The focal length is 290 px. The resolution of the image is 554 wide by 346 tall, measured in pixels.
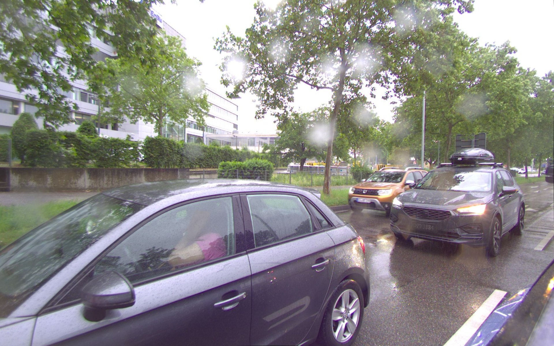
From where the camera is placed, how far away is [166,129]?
59.9m

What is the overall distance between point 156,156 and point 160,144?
2.56ft

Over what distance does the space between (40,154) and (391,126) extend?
25.7 meters

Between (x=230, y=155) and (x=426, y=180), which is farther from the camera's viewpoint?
(x=230, y=155)

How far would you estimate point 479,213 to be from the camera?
500 centimetres

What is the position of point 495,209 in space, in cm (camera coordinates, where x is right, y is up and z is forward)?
(388, -67, 500)

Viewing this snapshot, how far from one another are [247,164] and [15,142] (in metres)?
13.1

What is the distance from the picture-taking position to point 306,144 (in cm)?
3210

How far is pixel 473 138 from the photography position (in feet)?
94.3

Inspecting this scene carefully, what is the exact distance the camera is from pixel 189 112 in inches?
1378

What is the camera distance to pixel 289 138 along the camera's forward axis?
108ft

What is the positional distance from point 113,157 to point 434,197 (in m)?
16.0

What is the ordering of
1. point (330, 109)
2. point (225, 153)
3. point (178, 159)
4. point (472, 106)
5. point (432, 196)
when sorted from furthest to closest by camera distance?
point (225, 153) → point (472, 106) → point (178, 159) → point (330, 109) → point (432, 196)

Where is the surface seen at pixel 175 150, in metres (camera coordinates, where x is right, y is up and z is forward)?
(-6.47, 1.21, 18.93)

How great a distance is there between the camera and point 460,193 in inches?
217

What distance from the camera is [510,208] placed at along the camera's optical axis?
227 inches

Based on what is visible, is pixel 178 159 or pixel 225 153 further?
pixel 225 153

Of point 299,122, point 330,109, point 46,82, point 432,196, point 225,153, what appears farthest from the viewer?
point 299,122

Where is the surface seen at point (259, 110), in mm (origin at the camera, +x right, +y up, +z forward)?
(-678, 2772, 13909)

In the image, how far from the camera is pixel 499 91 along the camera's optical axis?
1934 cm

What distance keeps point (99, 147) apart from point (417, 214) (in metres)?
15.8

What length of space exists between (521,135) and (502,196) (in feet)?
147

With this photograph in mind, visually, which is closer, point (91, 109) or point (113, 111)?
point (113, 111)
